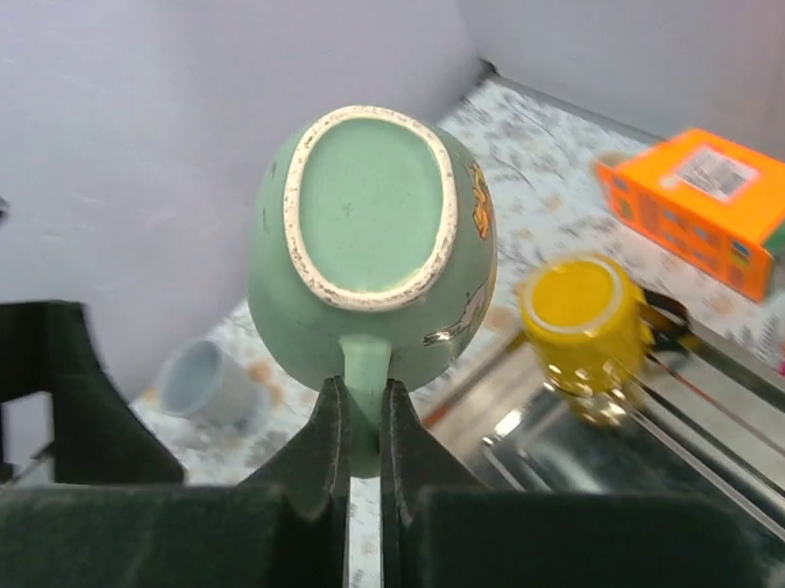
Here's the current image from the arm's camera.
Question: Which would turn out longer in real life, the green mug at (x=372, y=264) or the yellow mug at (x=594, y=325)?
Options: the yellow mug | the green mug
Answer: the yellow mug

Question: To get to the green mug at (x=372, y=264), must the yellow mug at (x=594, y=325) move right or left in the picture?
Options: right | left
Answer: left

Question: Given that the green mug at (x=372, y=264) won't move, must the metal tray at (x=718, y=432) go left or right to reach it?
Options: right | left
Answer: left

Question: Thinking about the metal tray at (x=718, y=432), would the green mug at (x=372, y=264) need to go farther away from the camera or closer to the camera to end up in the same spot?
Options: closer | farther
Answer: farther

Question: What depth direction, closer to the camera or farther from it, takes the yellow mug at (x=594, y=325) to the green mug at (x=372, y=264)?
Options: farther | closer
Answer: closer

